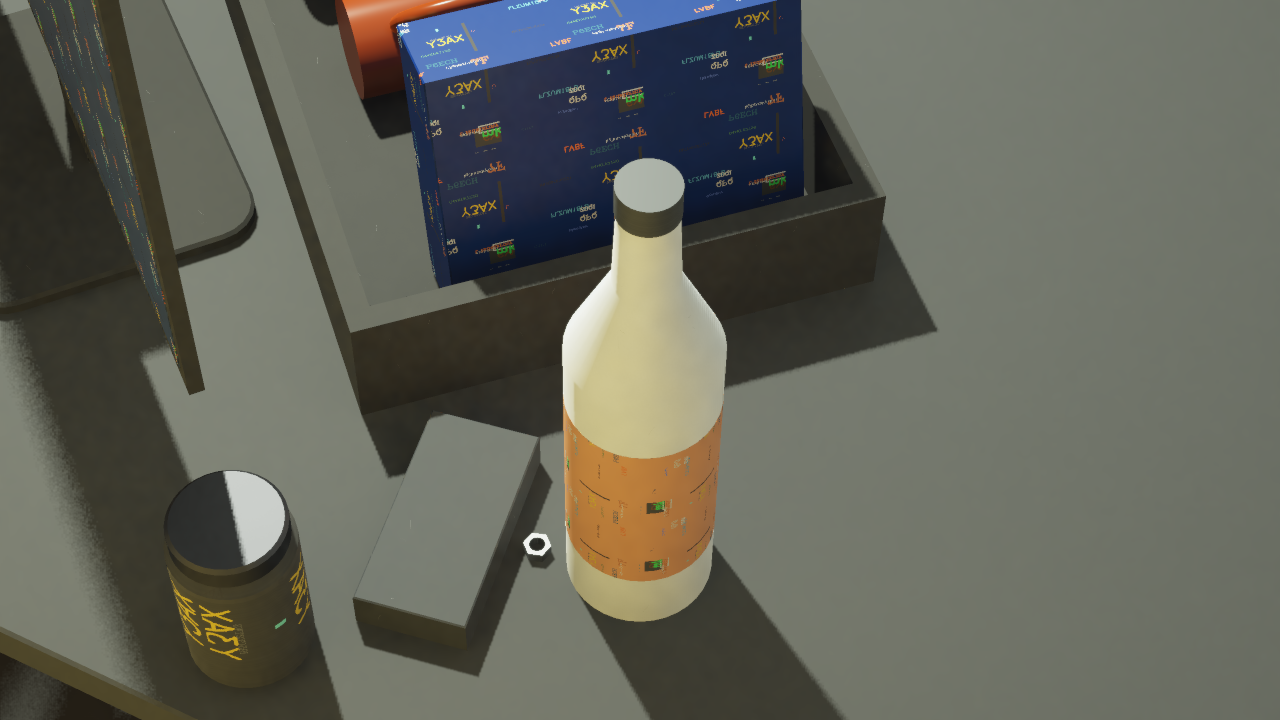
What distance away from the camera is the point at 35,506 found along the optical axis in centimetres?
129.3

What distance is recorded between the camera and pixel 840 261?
53.73 inches

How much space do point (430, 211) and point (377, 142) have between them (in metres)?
0.131

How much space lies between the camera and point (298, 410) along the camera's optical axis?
133.2 centimetres

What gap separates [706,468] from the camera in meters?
1.170

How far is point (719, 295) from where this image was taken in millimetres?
1352

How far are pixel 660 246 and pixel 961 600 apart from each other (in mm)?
320

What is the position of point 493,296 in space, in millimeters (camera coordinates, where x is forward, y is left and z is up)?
(1286, 77, 33)

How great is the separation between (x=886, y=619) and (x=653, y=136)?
0.282m

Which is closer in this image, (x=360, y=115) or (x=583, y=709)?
(x=583, y=709)

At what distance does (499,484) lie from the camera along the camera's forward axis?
1.277 m

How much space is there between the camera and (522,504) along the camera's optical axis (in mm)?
1294

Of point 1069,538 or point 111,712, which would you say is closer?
point 1069,538

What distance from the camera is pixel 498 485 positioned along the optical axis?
4.188 ft

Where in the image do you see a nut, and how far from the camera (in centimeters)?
(537, 554), 127.2 centimeters

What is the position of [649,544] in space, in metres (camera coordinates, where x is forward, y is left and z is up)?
(1.197, -0.005, -0.090)

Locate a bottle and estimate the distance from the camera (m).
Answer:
(642, 414), 1.107 m

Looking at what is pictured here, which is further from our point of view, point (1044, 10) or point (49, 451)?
point (1044, 10)

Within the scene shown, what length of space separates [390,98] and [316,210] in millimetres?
166
